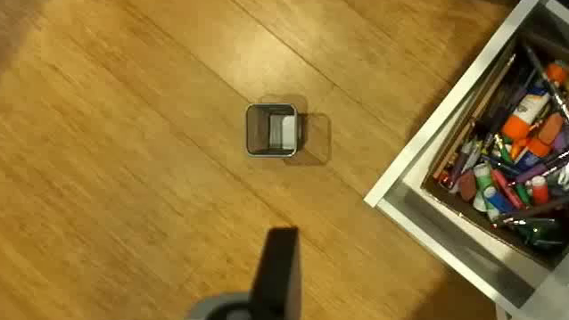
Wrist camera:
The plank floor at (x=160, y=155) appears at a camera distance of 1.38 m.
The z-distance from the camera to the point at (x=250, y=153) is 1.25 m.
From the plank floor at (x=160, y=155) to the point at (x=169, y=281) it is 0.26 m.
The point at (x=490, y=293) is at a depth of 0.76 m.
